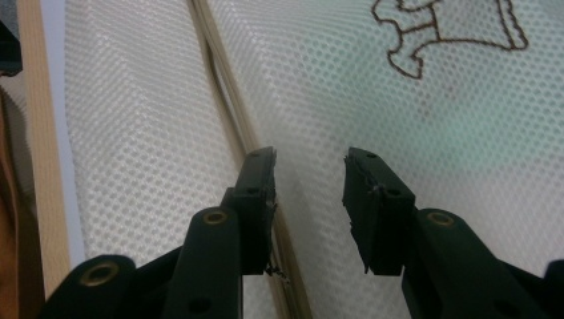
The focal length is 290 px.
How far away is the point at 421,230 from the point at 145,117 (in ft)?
0.47

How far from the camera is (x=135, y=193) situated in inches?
5.74

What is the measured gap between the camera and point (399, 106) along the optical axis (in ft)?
0.47

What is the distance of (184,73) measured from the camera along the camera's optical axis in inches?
6.47

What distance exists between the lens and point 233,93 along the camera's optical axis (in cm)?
15.9

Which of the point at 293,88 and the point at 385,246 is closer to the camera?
the point at 385,246

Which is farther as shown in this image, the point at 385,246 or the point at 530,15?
the point at 530,15

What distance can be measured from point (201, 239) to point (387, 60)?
0.13m

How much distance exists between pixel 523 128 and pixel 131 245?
196 mm

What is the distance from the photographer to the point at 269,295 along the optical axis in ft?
0.41

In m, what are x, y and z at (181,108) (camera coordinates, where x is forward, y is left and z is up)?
(0.158, 0.055, 0.028)

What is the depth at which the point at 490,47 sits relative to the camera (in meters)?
0.14

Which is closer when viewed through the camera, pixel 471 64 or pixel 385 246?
pixel 385 246

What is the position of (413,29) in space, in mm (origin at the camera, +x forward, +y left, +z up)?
(142, -65, 64)

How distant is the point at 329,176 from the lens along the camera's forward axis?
0.14 meters

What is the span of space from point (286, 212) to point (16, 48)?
334mm

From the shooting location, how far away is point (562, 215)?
12.8cm
